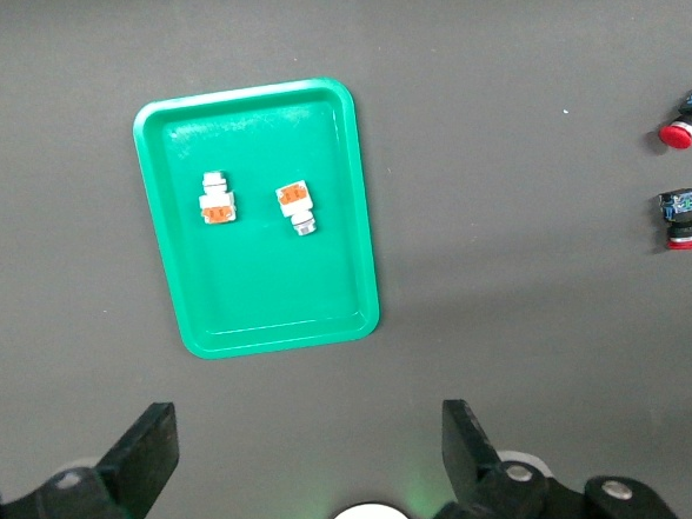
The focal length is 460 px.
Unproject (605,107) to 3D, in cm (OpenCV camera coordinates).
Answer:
(32.7, -19.2, 57.4)

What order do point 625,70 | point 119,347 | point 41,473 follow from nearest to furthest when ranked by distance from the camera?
point 625,70
point 119,347
point 41,473

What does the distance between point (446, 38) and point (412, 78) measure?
61 mm

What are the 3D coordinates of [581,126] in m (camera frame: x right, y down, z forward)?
(0.299, -0.169, 0.579)

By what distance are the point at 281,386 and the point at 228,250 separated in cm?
21.0

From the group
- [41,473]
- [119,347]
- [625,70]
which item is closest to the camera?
[625,70]

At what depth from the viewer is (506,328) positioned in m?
0.64

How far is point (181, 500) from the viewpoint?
69.3 cm

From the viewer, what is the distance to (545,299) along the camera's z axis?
0.63 m

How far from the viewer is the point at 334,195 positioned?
59.0 cm

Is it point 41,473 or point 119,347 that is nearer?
point 119,347

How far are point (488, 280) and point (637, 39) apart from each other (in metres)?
0.34

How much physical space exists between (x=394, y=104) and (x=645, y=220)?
0.37 meters

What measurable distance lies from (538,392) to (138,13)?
28.70 inches

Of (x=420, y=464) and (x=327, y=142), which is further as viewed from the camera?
(x=420, y=464)

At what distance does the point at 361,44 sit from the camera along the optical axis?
0.55 m

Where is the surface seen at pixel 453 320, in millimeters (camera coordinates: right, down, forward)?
(149, 85, 636)

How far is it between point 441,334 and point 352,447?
219mm

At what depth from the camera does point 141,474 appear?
0.404ft

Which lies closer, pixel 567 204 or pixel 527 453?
pixel 567 204

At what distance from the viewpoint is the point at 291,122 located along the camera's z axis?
56.7cm

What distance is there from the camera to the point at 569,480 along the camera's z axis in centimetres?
70.7

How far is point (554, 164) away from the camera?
23.20 inches
